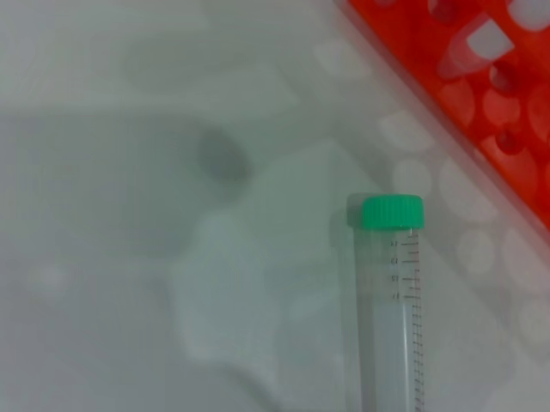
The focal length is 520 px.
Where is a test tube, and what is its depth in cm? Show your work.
Location: (388, 278)
Edges: (359, 303), (421, 303)
Size in the image = 421 - 359 = 62 px
True size: about 2.3 cm
Depth = focal length * true size / size in the image = 520 * 2.3 / 62 = 19.3 cm
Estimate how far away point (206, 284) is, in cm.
17.2
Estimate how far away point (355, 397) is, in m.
0.177
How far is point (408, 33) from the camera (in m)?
0.192
